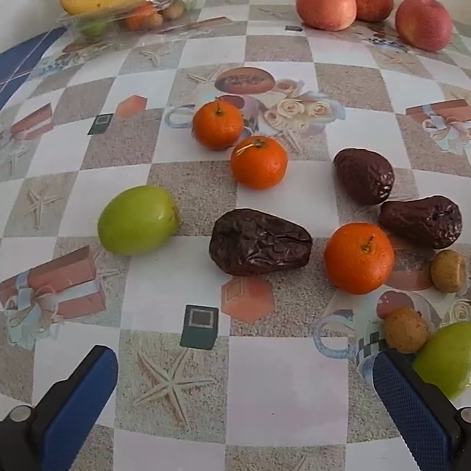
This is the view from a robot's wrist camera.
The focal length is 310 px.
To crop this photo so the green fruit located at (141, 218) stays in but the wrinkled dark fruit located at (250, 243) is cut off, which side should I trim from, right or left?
right

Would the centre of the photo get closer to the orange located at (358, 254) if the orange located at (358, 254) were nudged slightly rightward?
no

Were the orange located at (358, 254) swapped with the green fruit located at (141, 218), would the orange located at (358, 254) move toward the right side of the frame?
no

